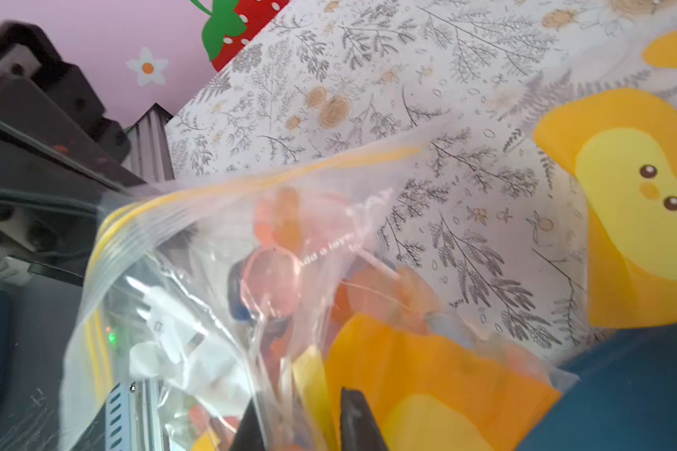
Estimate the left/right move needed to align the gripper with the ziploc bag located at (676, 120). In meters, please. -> 0.206 right
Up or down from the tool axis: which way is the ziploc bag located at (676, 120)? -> up
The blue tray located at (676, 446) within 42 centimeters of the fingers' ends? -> Yes.
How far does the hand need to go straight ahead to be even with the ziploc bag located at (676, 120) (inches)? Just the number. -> 5.4
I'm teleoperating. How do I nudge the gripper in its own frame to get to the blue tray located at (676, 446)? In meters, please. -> 0.179 right, 0.083 down, 0.046 forward
